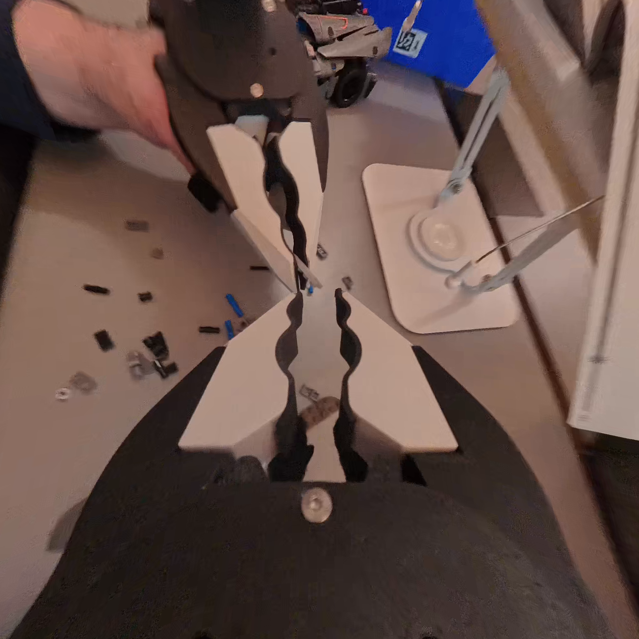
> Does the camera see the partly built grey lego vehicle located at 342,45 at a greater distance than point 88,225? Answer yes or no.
Yes
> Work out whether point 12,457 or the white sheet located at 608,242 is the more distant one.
Point 12,457
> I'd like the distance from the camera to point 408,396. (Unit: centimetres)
About 7.6 centimetres
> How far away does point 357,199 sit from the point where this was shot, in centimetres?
About 32.1 centimetres
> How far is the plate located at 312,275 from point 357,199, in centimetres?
About 19.5 centimetres
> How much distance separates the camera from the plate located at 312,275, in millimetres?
About 172 millimetres
